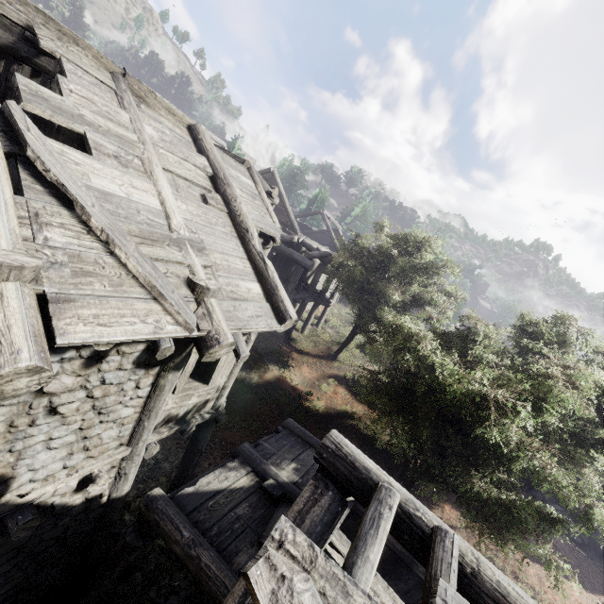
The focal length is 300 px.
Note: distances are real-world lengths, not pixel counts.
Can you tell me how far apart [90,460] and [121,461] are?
2.32 ft

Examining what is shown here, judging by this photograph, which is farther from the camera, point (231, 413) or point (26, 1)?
point (231, 413)

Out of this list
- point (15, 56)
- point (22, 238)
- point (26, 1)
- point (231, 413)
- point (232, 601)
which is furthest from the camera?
point (231, 413)

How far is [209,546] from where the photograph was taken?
185 inches

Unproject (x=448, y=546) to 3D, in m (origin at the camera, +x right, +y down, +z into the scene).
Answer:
(1.27, 2.12, 2.62)

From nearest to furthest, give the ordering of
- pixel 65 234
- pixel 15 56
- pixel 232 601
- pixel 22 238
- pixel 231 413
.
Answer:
pixel 232 601, pixel 22 238, pixel 65 234, pixel 15 56, pixel 231 413

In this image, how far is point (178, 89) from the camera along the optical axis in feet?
224

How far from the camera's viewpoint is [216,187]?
7566 mm

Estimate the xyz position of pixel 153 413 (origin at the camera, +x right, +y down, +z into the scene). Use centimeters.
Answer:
(-260, 195, 528)

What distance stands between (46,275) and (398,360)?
27.7 feet

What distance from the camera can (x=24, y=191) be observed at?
3.48 meters

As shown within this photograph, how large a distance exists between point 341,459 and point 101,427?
3.75 metres

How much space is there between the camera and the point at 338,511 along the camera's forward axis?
327cm

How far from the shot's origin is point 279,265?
20.4 m

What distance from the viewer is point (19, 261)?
2.79 meters

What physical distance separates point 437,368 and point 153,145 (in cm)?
892

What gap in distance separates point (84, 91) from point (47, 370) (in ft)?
17.3

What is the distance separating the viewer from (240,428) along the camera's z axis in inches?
476

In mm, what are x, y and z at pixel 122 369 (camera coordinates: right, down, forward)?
(-2656, 997, 4461)

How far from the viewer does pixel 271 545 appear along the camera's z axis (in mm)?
2275

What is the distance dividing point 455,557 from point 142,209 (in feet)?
19.4

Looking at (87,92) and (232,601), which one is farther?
(87,92)

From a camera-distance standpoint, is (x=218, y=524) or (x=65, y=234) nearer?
(x=65, y=234)
